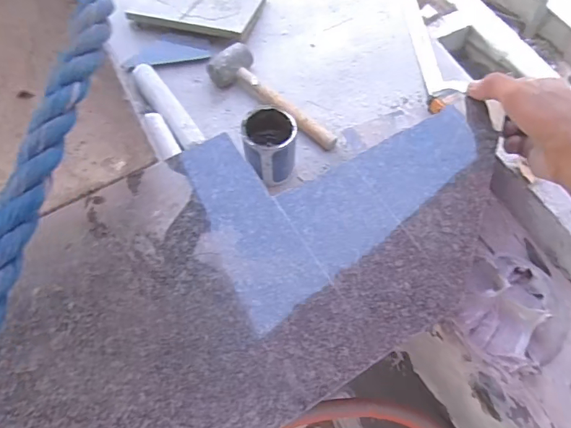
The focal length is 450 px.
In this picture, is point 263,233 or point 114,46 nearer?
point 263,233

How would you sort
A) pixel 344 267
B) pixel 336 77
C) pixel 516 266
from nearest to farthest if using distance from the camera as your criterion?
pixel 344 267
pixel 516 266
pixel 336 77

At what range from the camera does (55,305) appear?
1.193 feet

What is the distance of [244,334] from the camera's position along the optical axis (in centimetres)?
34.3

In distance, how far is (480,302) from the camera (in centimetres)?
39.0

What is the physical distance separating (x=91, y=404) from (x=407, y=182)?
311mm

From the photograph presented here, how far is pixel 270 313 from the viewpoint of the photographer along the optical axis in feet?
1.150

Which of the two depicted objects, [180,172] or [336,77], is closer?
[180,172]

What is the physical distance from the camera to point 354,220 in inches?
15.25

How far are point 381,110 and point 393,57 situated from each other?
0.184 meters

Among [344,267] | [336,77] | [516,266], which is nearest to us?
[344,267]

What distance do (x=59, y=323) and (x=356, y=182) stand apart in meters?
0.272

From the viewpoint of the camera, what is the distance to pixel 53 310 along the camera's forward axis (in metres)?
0.361

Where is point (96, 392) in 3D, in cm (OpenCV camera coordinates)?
(-13.6, 13.0, 32.7)

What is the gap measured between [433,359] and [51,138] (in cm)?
36.9

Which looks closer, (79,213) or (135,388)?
(135,388)

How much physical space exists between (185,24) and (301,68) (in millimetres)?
286

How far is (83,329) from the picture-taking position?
1.156ft

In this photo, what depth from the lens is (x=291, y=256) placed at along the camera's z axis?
0.373m

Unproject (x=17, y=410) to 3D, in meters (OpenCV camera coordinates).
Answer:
(-0.190, 0.140, 0.323)

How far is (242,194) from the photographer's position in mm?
409

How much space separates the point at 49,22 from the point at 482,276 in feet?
1.284

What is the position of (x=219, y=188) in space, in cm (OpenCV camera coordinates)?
(-5.9, -2.2, 41.2)
